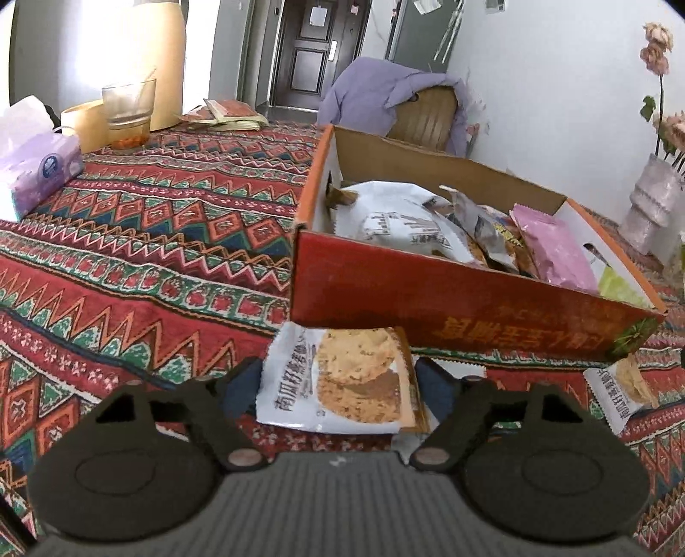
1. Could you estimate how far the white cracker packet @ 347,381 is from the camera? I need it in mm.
131
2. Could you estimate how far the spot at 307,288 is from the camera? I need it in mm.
164
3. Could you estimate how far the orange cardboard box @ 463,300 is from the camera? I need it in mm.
163
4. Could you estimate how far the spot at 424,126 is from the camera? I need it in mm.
1045
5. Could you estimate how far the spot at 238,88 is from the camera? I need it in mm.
2833
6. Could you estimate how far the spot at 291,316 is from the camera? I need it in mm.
182
